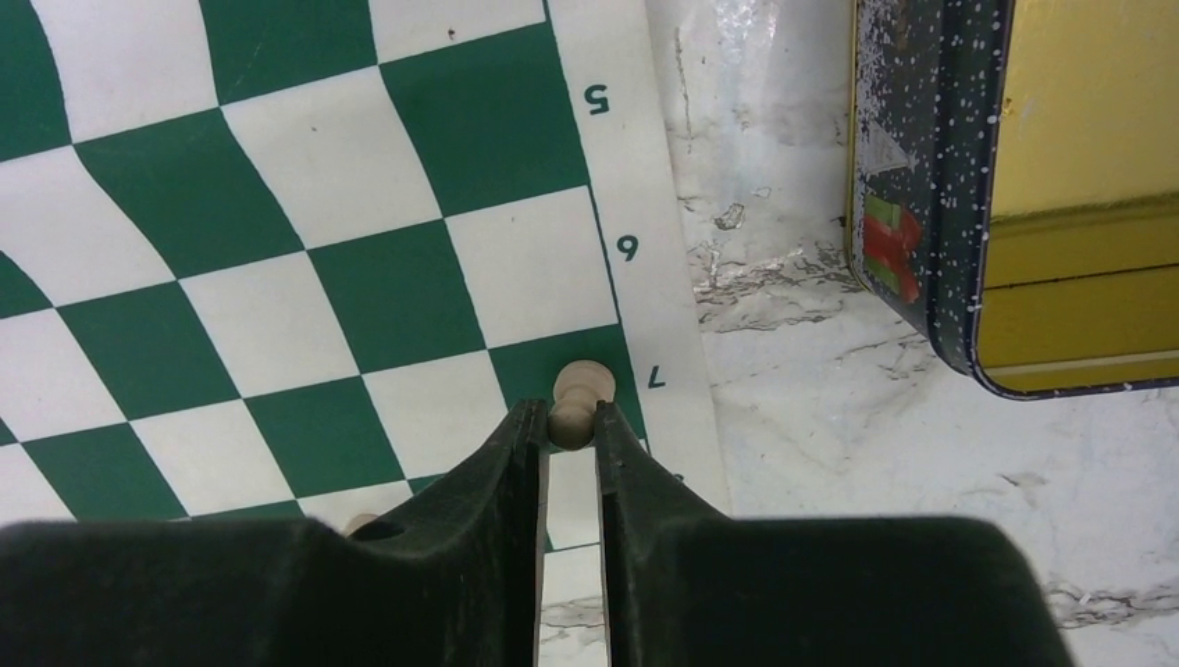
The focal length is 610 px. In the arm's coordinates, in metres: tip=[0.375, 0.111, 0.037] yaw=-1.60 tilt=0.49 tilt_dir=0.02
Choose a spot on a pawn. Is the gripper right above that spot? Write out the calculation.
Pawn: at (583, 385)
Going straight down, the gripper lands at: (572, 414)
Offset right in the image ≈ 0.002 m
Offset up in the image ≈ 0.004 m
Image right, in the arm's axes = (cos(yaw), sin(yaw)) = (cos(-1.60), sin(-1.60)) = (-0.029, -1.000)
Image up, in the arm's axes = (-sin(yaw), cos(yaw)) = (1.000, -0.029)
Move = offset right · image right + offset up · image up = 0.002 · (-0.029, -1.000) + 0.004 · (1.000, -0.029) = (0.004, -0.002) m
Goal = tip + move = (0.375, 0.111) + (0.004, -0.002) = (0.379, 0.109) m
Distance to move = √(0.004² + (-0.002)²) = 0.004 m
Lined up (within 0.02 m)? 0.004 < 0.02, so yes
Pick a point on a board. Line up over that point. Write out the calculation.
Board: at (341, 223)
Going straight down, the gripper lands at: (572, 414)
Offset right in the image ≈ -0.057 m
Offset up in the image ≈ 0.044 m
Image right, in the arm's axes = (cos(yaw), sin(yaw)) = (cos(-1.60), sin(-1.60)) = (-0.029, -1.000)
Image up, in the arm's axes = (-sin(yaw), cos(yaw)) = (1.000, -0.029)
Move = offset right · image right + offset up · image up = -0.057 · (-0.029, -1.000) + 0.044 · (1.000, -0.029) = (0.046, 0.056) m
Goal = tip + move = (0.375, 0.111) + (0.046, 0.056) = (0.421, 0.167) m
Distance to move = √(0.046² + 0.056²) = 0.072 m
Lined up already (within 0.02 m)? 0.072 ≥ 0.02, so no
